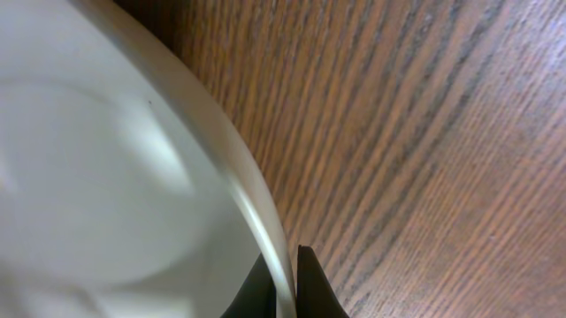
Depth to the spot at pixel 422,149, please.
(a) 14.2 cm
(b) 5.3 cm
(c) 8.7 cm
c
What's the distance from my viewpoint to the spot at pixel 283,159?
(a) 18.9 cm
(b) 9.5 cm
b
How far does the spot at pixel 389,102 lie from the point of view of this shot?
(a) 16.4 cm
(b) 4.2 cm
(c) 8.3 cm
c
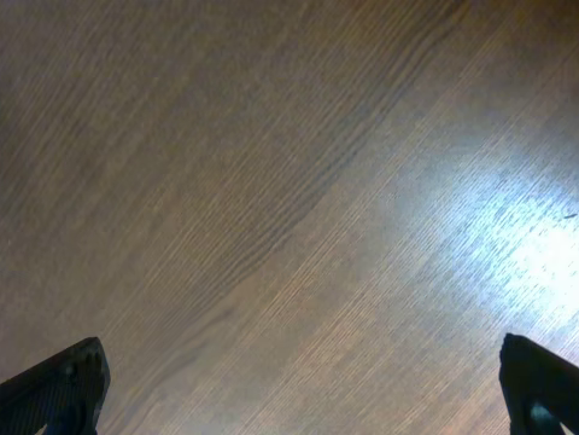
Depth to the spot at pixel 512,199, please.
(a) 113.9 cm
(b) 30.7 cm
(c) 73.6 cm
(d) 47.5 cm
b
What's the distance from my viewpoint to the spot at pixel 45,34?
(a) 11.0 cm
(b) 17.2 cm
(c) 7.0 cm
(d) 26.9 cm
d
How far does the spot at pixel 556,388 lie from the point of view of this shot?
(a) 4.8 cm
(b) 7.3 cm
b
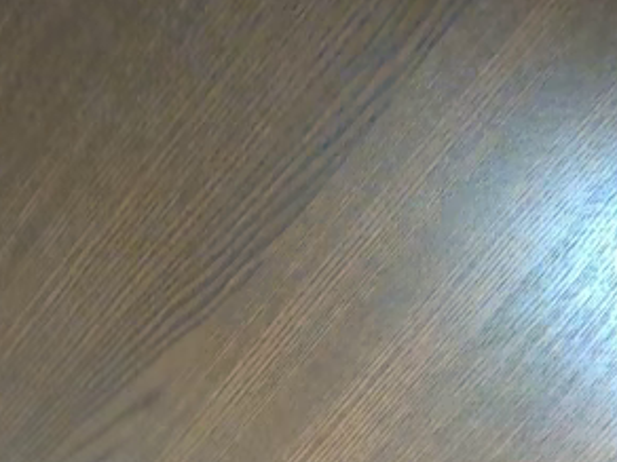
Depth to the spot at pixel 210,186, please.
(a) 29.5 cm
(b) 13.6 cm
a
What's the distance from my viewpoint to the spot at pixel 459,212?
(a) 14.0 cm
(b) 31.0 cm
(c) 20.8 cm
b
How far does the spot at pixel 269,190 lie from the point of view of this shot?
(a) 29.9 cm
(b) 47.1 cm
a
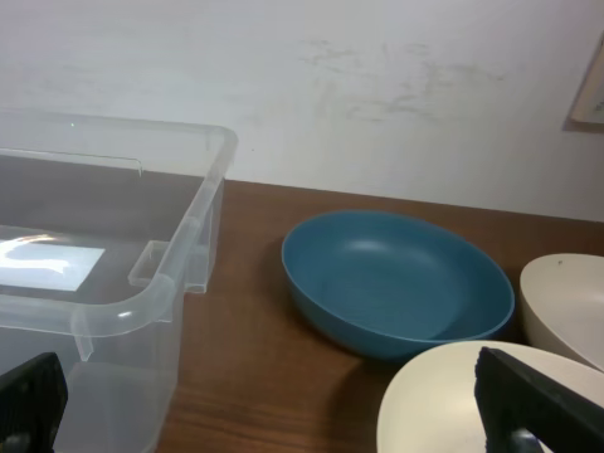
Depth to the spot at pixel 407,102, please.
(a) 37.9 cm
(b) 85.5 cm
(c) 25.3 cm
(d) 56.9 cm
d
What's the distance from my viewpoint to the spot at pixel 339,239?
(a) 45.3 cm
(b) 71.8 cm
a
How far does the spot at pixel 81,315 lie from the point of view of this shot?
(a) 36.2 cm
(b) 23.4 cm
(c) 9.8 cm
(d) 15.2 cm
d
